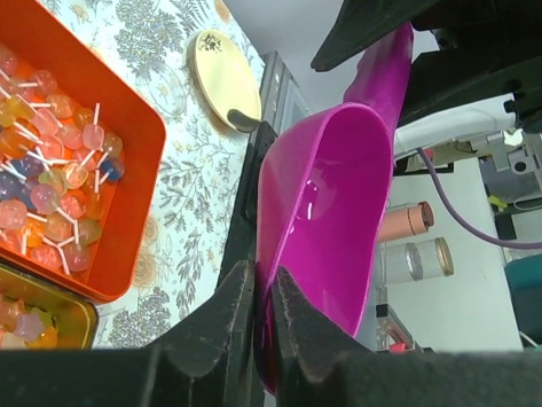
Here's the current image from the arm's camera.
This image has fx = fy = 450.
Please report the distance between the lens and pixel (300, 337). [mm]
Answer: Around 84mm.
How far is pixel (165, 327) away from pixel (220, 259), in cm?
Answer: Around 12.6cm.
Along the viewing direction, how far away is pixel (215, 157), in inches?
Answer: Around 23.0in.
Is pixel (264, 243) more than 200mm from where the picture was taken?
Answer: No.
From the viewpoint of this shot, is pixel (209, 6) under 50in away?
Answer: Yes.
